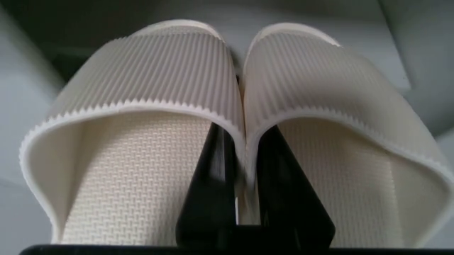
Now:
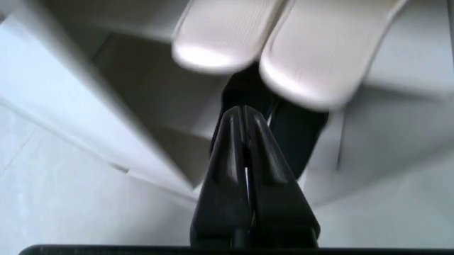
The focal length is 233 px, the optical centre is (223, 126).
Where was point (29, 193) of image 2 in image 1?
out of view
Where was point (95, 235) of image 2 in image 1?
out of view
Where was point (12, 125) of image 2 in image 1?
out of view
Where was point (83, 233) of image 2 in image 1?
out of view
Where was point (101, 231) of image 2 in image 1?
out of view
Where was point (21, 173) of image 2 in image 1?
out of view
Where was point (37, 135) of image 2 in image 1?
out of view
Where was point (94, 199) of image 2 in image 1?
out of view
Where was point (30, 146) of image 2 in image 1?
out of view
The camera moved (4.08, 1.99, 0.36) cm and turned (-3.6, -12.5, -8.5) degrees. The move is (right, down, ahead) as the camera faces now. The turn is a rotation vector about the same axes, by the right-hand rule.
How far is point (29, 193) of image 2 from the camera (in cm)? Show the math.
In image 1: out of view, so can't triangulate
Estimated depth ≈ 78.4 cm
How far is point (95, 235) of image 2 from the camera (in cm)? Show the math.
In image 1: out of view, so can't triangulate
Estimated depth ≈ 69.4 cm
